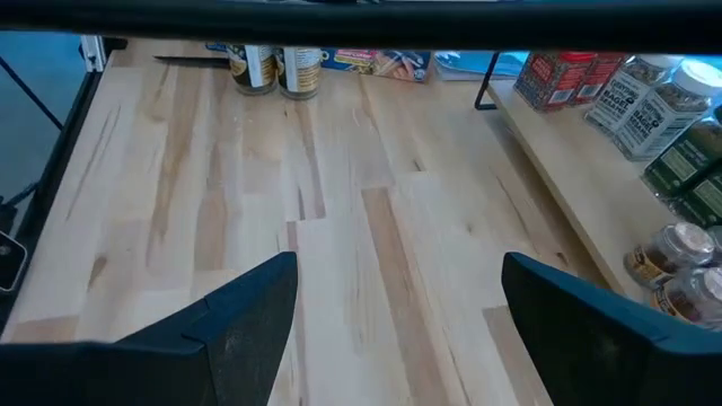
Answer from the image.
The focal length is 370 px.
Considering only down and up in the image, which one backs the gripper off from the white-lidded spice jar @ [675, 103]?
=> down
Is the green-lidded jar @ [680, 167] located right or left of the gripper in the camera view?
=> right
To line up with the white-lidded spice jar @ [675, 103], should the gripper head left or head right?
=> right
what side of the gripper is the boxy red-lidded spice tin @ [553, 73] on, horizontally speaking, in this image?
=> right
Assuming the green-lidded jar @ [680, 167] stays put, should the boxy red-lidded spice tin @ [553, 73] be carried down or up in the picture to reach it?
=> down
